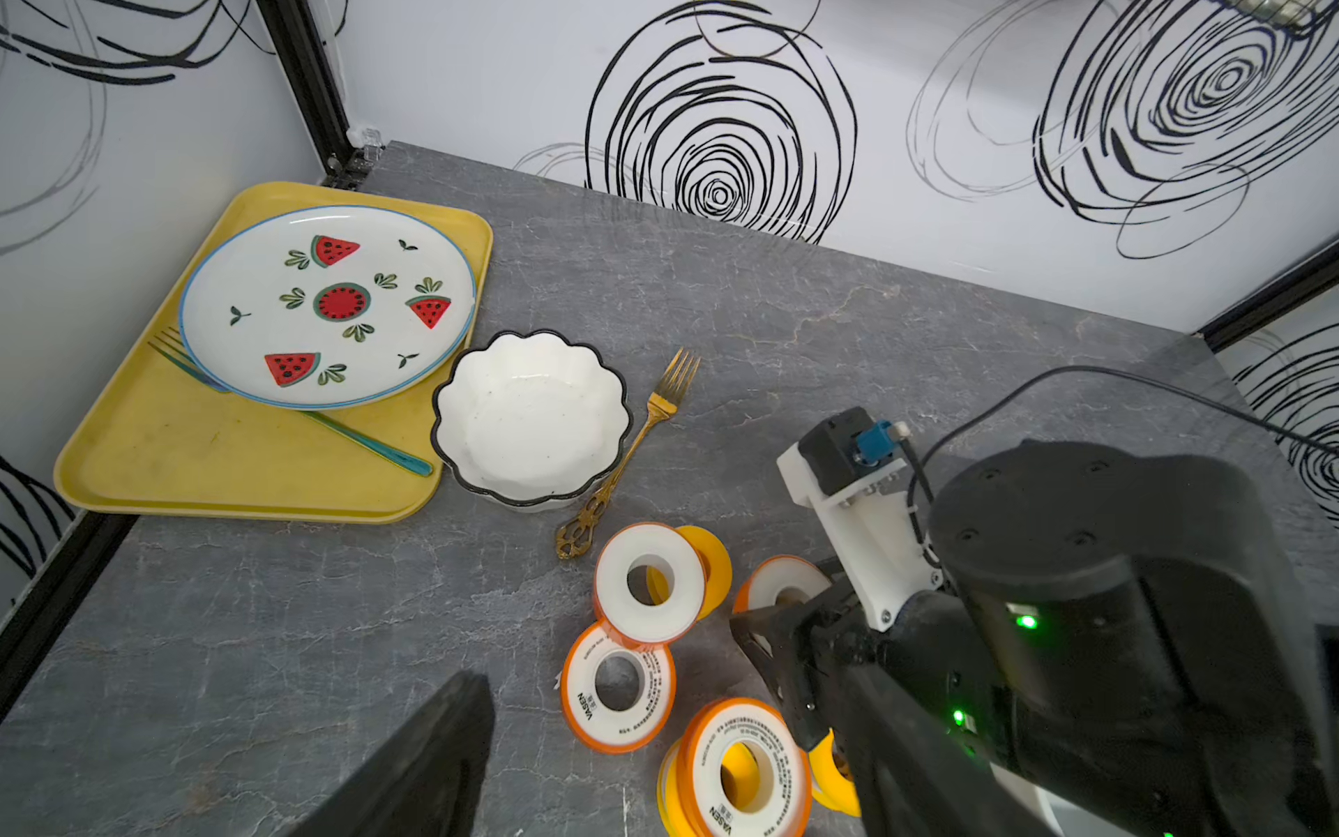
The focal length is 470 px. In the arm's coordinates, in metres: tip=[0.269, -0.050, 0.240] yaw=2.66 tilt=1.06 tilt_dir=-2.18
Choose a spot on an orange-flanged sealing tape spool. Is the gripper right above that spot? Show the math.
Orange-flanged sealing tape spool: pixel (611, 730)
Spot straight below the gripper: (585, 726)
Gap right in the image ≈ 0.015 m
Gap up in the image ≈ -0.002 m
Image right, in the arm's axes = (cos(yaw), sin(yaw)) = (cos(2.66), sin(2.66)) = (-0.886, 0.463)
Image up, in the arm's axes = (-sin(yaw), cos(yaw)) = (-0.463, -0.886)
Move = gap right · image right + gap up · image up = 0.015 · (-0.886, 0.463) + (-0.002) · (-0.463, -0.886) = (-0.012, 0.009) m
New position = tip + move = (0.269, -0.050) + (-0.012, 0.009) = (0.257, -0.041) m
Length of the move = √((-0.012)² + 0.009²) = 0.015 m
Lined up (within 0.02 m)? 0.015 < 0.02, so yes
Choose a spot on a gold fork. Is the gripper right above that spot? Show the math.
Gold fork: pixel (574, 536)
Spot straight below the gripper: (585, 726)
Gap right in the image ≈ -0.017 m
Gap up in the image ≈ 0.112 m
Image right, in the arm's axes = (cos(yaw), sin(yaw)) = (cos(2.66), sin(2.66)) = (-0.886, 0.463)
Image up, in the arm's axes = (-sin(yaw), cos(yaw)) = (-0.463, -0.886)
Move = gap right · image right + gap up · image up = -0.017 · (-0.886, 0.463) + 0.112 · (-0.463, -0.886) = (-0.037, -0.107) m
New position = tip + move = (0.269, -0.050) + (-0.037, -0.107) = (0.232, -0.157) m
Length of the move = √((-0.037)² + (-0.107)²) = 0.113 m
Lined up (within 0.02 m)? 0.113 ≥ 0.02, so no
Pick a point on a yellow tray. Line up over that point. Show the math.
Yellow tray: pixel (174, 448)
Spot straight below the gripper: (585, 726)
Gap right in the image ≈ -0.289 m
Gap up in the image ≈ 0.149 m
Image right, in the arm's axes = (cos(yaw), sin(yaw)) = (cos(2.66), sin(2.66)) = (-0.886, 0.463)
Image up, in the arm's axes = (-sin(yaw), cos(yaw)) = (-0.463, -0.886)
Move = gap right · image right + gap up · image up = -0.289 · (-0.886, 0.463) + 0.149 · (-0.463, -0.886) = (0.187, -0.266) m
New position = tip + move = (0.269, -0.050) + (0.187, -0.266) = (0.456, -0.316) m
Length of the move = √(0.187² + (-0.266)²) = 0.325 m
Already lined up (within 0.02 m)? 0.325 ≥ 0.02, so no
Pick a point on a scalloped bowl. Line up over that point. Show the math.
Scalloped bowl: pixel (532, 425)
Spot straight below the gripper: (585, 726)
Gap right in the image ≈ -0.058 m
Gap up in the image ≈ 0.192 m
Image right, in the arm's axes = (cos(yaw), sin(yaw)) = (cos(2.66), sin(2.66)) = (-0.886, 0.463)
Image up, in the arm's axes = (-sin(yaw), cos(yaw)) = (-0.463, -0.886)
Move = gap right · image right + gap up · image up = -0.058 · (-0.886, 0.463) + 0.192 · (-0.463, -0.886) = (-0.038, -0.197) m
New position = tip + move = (0.269, -0.050) + (-0.038, -0.197) = (0.231, -0.247) m
Length of the move = √((-0.038)² + (-0.197)²) = 0.201 m
Already lined up (within 0.02 m)? 0.201 ≥ 0.02, so no
